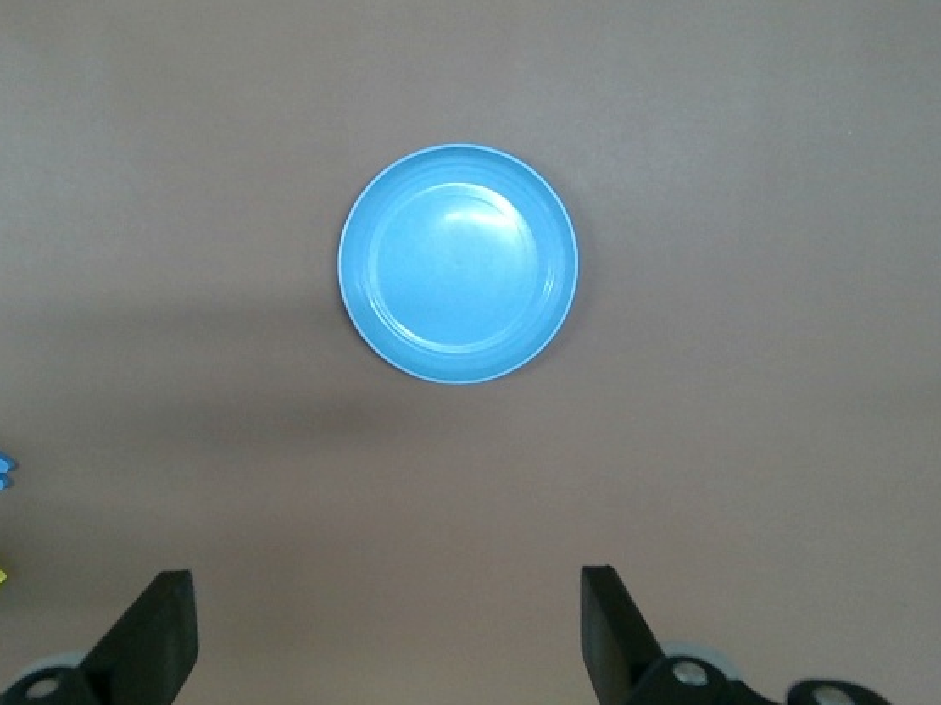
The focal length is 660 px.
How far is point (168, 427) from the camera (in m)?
0.598
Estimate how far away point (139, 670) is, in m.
0.120
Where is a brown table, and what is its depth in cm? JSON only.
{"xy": [734, 133], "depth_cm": 53.4}
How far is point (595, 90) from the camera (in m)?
0.532
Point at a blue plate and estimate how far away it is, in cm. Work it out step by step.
Location: (460, 263)
Endpoints: (336, 264), (579, 264)
Apparent size = 579 - 336 = 243 px
True size ~ 19.9 cm
Distance = focal length * true size / apparent size = 660 * 19.9 / 243 = 54.0 cm
